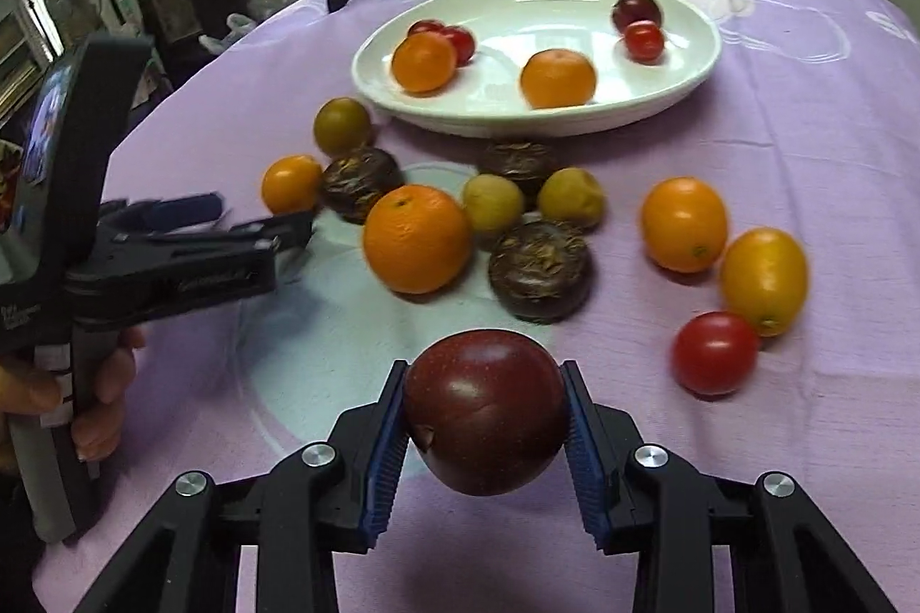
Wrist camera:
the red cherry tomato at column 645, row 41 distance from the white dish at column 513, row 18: 5.4 inches.
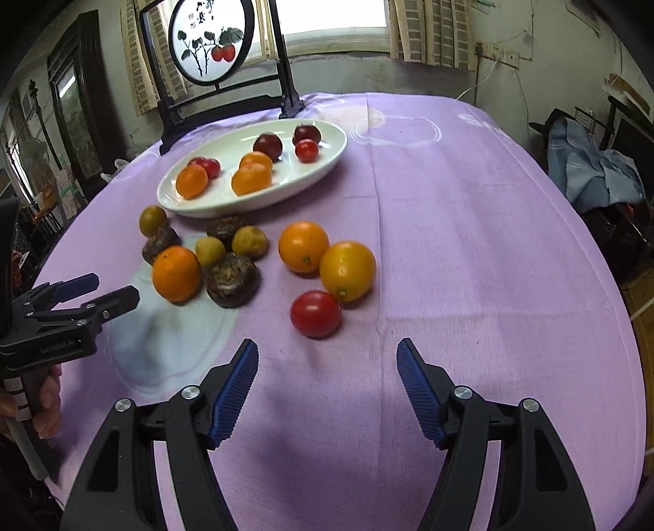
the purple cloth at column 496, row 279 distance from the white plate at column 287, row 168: 10.2 inches.
